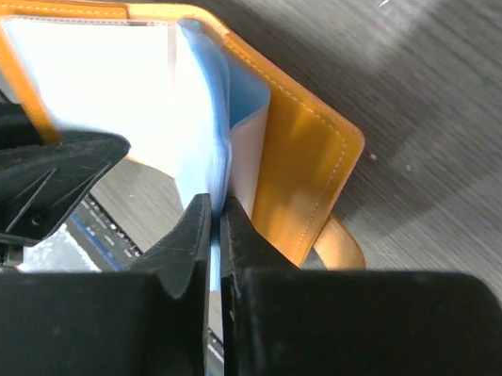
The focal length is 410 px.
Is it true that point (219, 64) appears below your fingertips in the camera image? no
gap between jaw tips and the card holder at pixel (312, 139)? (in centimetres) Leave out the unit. 4.2
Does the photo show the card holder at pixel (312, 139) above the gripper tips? yes
